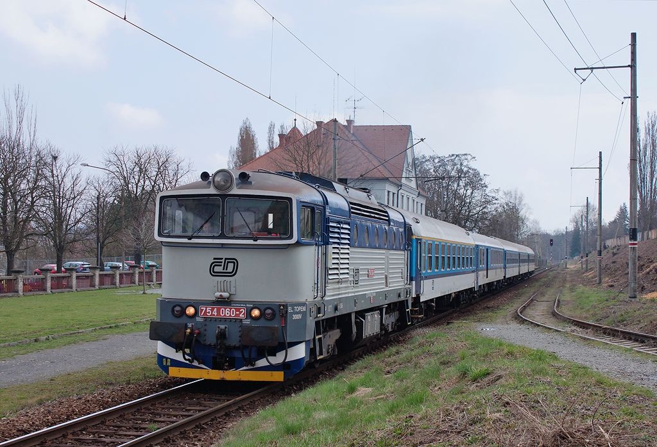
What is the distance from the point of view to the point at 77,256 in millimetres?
75188

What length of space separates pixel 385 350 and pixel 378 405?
23.3 ft

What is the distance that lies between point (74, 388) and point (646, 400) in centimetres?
841

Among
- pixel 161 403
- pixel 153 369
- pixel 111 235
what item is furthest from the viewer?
pixel 111 235

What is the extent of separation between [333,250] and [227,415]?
11.9ft

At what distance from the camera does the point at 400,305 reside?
18.5m

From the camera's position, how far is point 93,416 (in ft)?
28.5

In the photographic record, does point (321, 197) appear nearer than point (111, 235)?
Yes

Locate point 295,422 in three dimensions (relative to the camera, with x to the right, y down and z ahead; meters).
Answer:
(-0.39, 2.37, 8.08)

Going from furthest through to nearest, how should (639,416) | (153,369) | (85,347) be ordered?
1. (85,347)
2. (153,369)
3. (639,416)

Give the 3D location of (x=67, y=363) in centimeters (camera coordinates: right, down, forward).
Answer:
(-525, 282, 1360)

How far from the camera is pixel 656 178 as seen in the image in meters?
61.6

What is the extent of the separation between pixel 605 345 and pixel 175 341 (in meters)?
9.57

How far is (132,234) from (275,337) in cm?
3728

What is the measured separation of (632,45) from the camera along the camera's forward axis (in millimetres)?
23359

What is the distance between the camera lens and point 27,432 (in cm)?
825

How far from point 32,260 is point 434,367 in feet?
147

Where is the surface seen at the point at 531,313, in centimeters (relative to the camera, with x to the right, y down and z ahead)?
(758, 335, 2527)

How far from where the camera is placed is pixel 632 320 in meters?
18.6

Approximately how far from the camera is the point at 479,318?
23.5m

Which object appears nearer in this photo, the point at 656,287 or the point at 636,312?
the point at 636,312

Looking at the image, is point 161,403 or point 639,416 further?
point 161,403

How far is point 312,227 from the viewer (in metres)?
10.9
